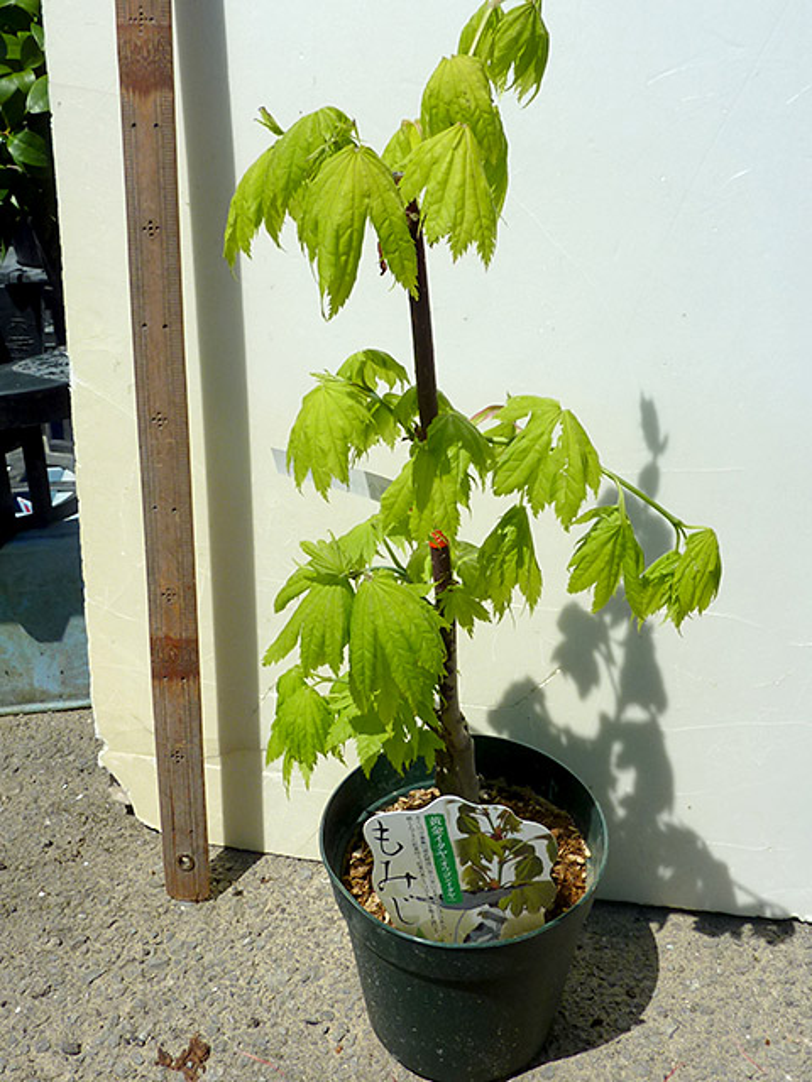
Can the hand, opened 4 inches, get around the pot rim? Write 1 for yes and 0 for no.
Answer: 0
How wide must the gripper open to fit around the plant label tag? (Unit: inches) Leave out the unit.
Answer: 4.1
Give the true size of the brown trunk along its longest axis. (Unit: inches) Leave out the unit.
Answer: 13.3
What is the depth value of the plant label tag? (Unit: inches) Leave out the unit.
Answer: 34.1
